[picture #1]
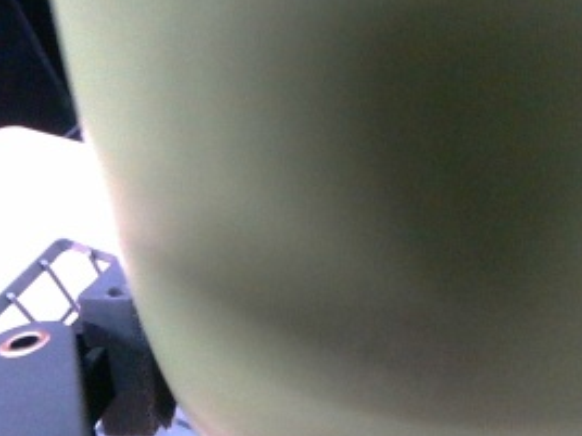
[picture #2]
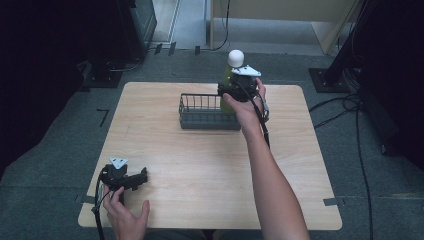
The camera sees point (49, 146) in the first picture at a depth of 48.3 cm.
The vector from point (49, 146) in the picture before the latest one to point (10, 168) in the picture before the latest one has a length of 3.9 cm.
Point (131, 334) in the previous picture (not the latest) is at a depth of 7.7 cm.
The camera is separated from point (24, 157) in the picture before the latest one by 47.5 cm.
